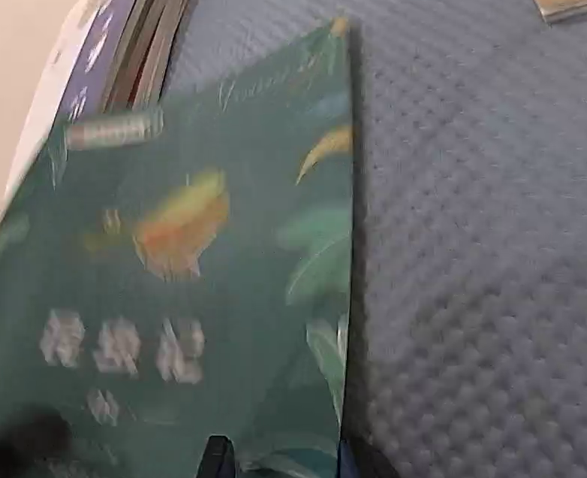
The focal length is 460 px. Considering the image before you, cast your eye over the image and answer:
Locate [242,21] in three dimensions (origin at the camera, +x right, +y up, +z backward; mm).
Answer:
(-26, 123, -237)

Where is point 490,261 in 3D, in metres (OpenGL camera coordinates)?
(0.053, -0.004, -0.116)

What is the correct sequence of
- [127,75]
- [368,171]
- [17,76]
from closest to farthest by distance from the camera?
[368,171]
[127,75]
[17,76]

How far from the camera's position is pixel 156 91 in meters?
0.269

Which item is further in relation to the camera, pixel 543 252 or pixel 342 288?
pixel 342 288

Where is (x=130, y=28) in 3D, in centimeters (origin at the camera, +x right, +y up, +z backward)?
(-10.1, 14.0, -26.5)

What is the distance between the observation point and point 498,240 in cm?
11.7

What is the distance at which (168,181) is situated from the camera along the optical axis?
0.196m

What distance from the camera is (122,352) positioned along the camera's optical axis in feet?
0.533

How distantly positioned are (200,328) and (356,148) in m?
0.083

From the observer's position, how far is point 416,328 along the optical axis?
0.406ft

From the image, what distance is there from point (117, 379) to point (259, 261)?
69mm

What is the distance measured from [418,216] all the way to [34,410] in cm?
15.5

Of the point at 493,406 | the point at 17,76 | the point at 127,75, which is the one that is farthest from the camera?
the point at 17,76

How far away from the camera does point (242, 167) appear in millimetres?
181

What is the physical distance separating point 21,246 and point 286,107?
0.134 meters

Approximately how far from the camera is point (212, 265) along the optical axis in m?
0.167

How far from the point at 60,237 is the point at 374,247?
13.9cm

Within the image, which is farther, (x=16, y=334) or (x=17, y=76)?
(x=17, y=76)

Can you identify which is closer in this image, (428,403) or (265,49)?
(428,403)

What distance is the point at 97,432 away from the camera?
0.490 feet

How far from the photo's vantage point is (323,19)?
0.631 feet

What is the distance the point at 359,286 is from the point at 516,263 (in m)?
0.049
